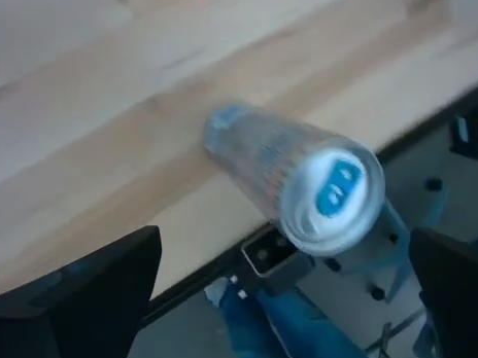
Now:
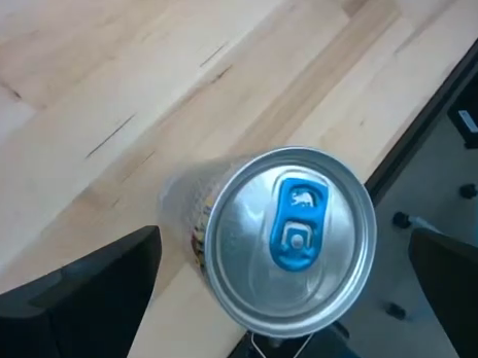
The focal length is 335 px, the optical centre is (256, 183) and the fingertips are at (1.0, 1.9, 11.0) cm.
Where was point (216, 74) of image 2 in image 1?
[282, 33]
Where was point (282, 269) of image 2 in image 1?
[318, 212]
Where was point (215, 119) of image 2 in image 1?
[267, 72]
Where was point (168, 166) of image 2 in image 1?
[218, 99]
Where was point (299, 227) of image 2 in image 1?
[336, 191]
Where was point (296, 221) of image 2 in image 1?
[332, 188]
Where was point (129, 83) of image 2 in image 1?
[209, 18]
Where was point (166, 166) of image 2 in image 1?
[217, 98]
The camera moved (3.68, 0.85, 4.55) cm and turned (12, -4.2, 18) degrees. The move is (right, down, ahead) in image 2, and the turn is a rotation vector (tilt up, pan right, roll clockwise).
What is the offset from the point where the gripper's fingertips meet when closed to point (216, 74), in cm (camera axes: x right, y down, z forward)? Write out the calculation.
In image 1: (282, 33)
Lens distortion: small
With the camera's turn undone = (282, 33) rotated by (-12, 4.2, -18) degrees = (270, 105)
Shift in x = 270 - 216 = 54 px
Pixels from centre = 270 - 256 = 14 px
Depth = (focal length × move right - pixels from centre × move ahead) / shift = (335 × 3.68 - 14 × 4.55) / 54 = (1232.8 - 63.7) / 54 = 1169.1 / 54 = 21.6 cm
Right of the camera = (x - centre x) × depth / focal length = (216 - 256) × 21.6 / 335 = -2.6 cm
Down from the camera = (y - centre y) × depth / focal length = (74 - 183) × 21.6 / 335 = -7.0 cm
From the fingertips = (right, down, depth) - fingertips = (-2.6, -7.0, 21.6) - (1.0, 1.9, 11.0) = (-3.6, -8.9, 10.6) cm
Between the fingers? no
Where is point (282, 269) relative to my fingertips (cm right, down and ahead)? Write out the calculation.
In image 1: (318, 212)
Lens distortion: small
With the camera's turn undone = (318, 212) rotated by (-12, 4.2, -18) degrees = (364, 259)
Shift in x = 364 - 282 = 82 px
Pixels from centre = 364 - 256 = 108 px
Depth = (focal length × move right - pixels from centre × move ahead) / shift = (335 × 3.68 - 108 × 4.55) / 82 = (1232.8 - 491.4) / 82 = 741.4 / 82 = 9.0 cm
Right of the camera = (x - centre x) × depth / focal length = (282 - 256) × 9.0 / 335 = 0.7 cm
Down from the camera = (y - centre y) × depth / focal length = (269 - 183) × 9.0 / 335 = 2.3 cm
From the fingertips = (right, down, depth) - fingertips = (0.7, 2.3, 9.0) - (1.0, 1.9, 11.0) = (-0.3, 0.4, -2.0) cm
Between the fingers? yes
